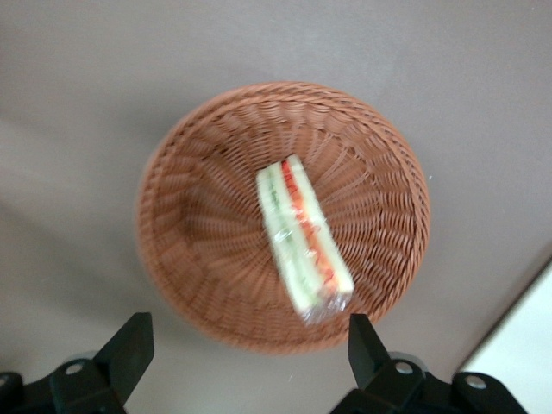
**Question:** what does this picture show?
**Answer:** a wrapped sandwich sitting in a round woven basket on a plain grey surface, with black gripper fingers at the bottom edge.

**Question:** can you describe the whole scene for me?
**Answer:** a round brown wicker basket sits on a smooth grey surface, seen from above, with a plastic-wrapped sandwich with white bread and red and green filling inside it. two black gripper fingers reach in from the bottom of the view. there's also a pale white area in the lower right corner.

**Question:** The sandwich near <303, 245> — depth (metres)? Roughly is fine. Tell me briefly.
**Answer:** The distance between the lens and the sandwich near <303, 245> is 0.29m.

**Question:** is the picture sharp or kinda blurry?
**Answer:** a bit soft and blurry

